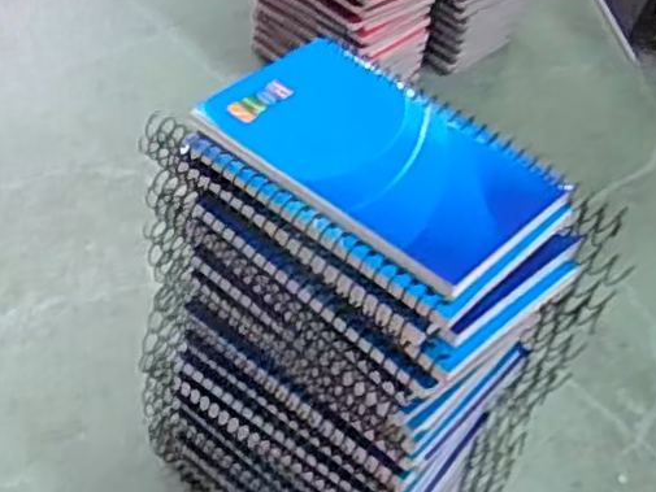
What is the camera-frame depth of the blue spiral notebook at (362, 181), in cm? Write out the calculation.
Edges: (254, 71), (514, 247)
True size parallel to the image plane: about 12.3 cm
Size in pixels = sqrt((514 - 254)^2 + (247 - 71)^2) = 314 px
Focal length: about 870 px
Depth = focal length * true size / size in pixels = 870 * 12.3 / 314 = 34.1 cm
